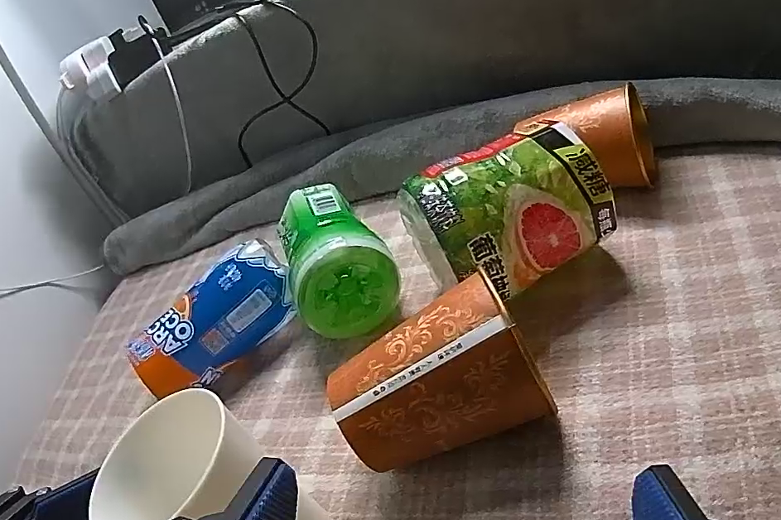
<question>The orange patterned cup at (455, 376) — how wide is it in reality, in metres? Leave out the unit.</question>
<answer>0.056</answer>
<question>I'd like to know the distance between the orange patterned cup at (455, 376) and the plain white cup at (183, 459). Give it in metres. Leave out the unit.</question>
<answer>0.120</answer>
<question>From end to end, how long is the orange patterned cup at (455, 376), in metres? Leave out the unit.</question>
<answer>0.081</answer>
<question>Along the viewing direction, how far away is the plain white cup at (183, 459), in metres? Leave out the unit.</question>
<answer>0.187</answer>
